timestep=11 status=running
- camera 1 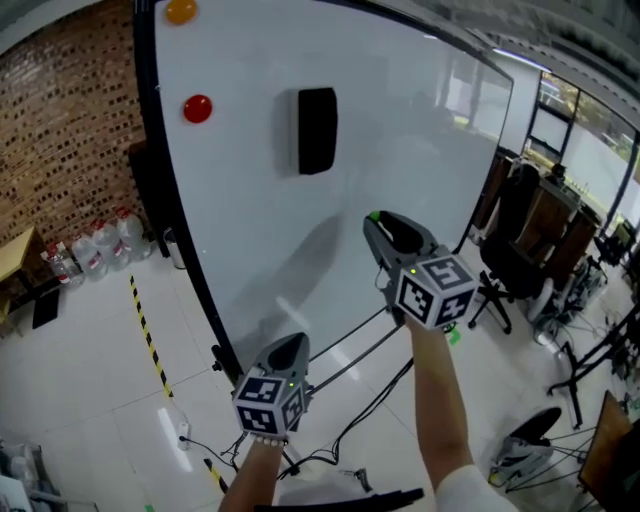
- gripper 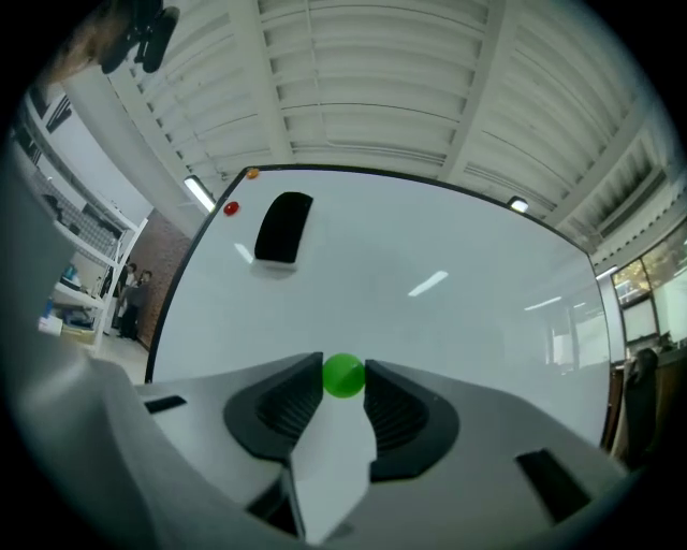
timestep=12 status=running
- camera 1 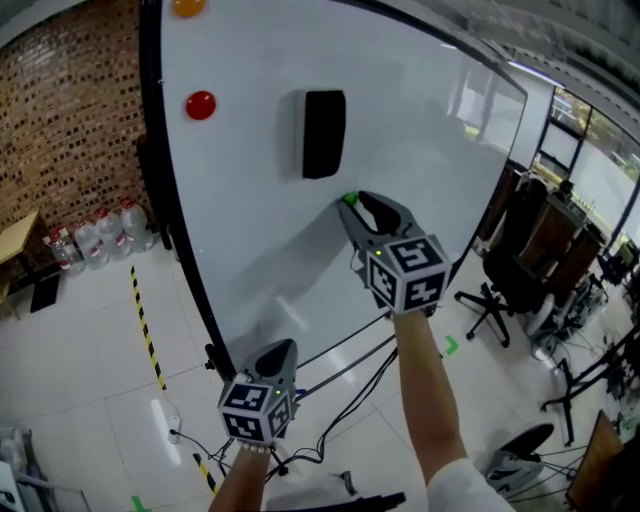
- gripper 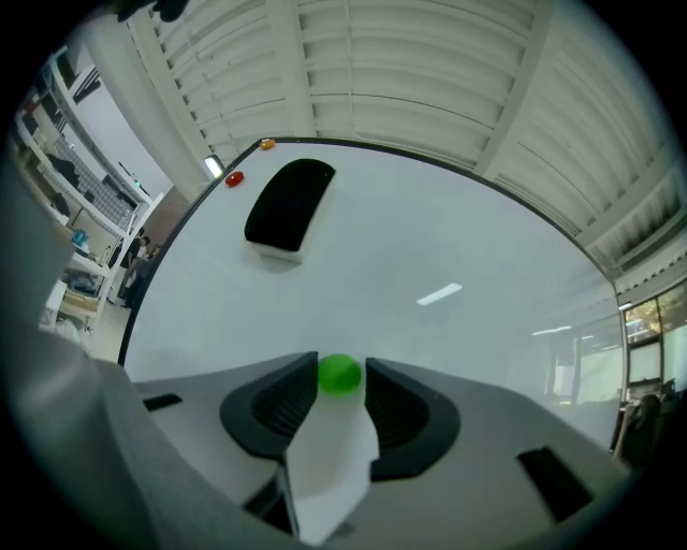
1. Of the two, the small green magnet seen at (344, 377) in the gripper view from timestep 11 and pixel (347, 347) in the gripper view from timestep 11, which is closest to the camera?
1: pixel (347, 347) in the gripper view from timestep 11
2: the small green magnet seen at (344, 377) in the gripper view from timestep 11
2
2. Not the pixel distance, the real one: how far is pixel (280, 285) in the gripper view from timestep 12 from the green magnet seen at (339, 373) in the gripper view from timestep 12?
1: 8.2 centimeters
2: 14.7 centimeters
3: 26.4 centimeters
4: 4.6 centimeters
1
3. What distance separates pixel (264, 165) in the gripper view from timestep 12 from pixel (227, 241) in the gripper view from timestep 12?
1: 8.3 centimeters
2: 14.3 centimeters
2
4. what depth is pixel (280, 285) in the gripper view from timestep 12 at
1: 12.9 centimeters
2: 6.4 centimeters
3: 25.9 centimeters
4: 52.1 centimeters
1
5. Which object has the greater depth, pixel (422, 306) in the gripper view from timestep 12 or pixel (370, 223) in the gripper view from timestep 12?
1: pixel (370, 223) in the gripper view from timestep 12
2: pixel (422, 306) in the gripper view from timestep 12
1
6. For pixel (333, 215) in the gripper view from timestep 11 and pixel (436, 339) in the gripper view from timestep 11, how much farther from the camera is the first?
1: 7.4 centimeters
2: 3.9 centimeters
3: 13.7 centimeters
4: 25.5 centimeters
1
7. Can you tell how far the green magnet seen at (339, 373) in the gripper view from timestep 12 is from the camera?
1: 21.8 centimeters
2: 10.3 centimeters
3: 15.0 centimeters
2
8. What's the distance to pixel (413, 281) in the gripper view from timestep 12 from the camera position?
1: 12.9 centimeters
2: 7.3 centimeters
1
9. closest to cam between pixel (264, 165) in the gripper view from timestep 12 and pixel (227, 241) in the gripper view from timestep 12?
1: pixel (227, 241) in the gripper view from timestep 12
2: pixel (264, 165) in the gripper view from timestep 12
1
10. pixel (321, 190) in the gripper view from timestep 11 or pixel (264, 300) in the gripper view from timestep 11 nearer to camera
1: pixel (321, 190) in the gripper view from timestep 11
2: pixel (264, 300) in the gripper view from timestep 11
2
